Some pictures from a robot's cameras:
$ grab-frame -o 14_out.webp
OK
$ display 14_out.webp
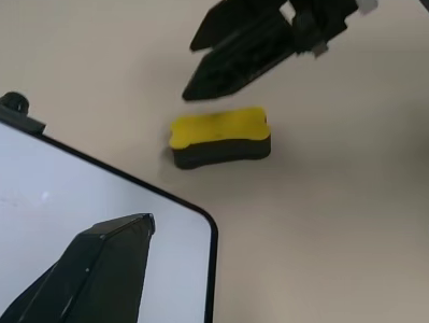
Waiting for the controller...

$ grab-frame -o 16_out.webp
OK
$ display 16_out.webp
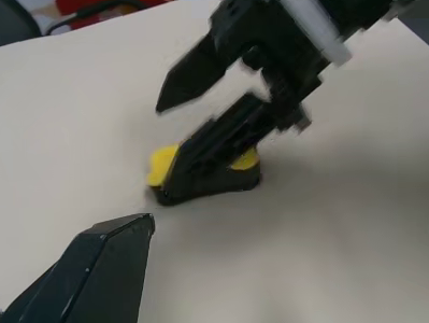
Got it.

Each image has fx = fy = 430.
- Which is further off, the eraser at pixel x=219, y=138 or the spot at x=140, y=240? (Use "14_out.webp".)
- the eraser at pixel x=219, y=138
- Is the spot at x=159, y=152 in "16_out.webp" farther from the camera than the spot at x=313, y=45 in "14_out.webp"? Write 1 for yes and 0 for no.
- 1
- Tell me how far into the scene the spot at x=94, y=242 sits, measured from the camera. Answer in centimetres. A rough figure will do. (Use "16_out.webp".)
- 7 cm
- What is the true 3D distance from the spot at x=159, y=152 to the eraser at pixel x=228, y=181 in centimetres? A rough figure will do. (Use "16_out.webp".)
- 6 cm
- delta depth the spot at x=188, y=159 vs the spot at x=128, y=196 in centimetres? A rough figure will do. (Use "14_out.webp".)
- 5 cm
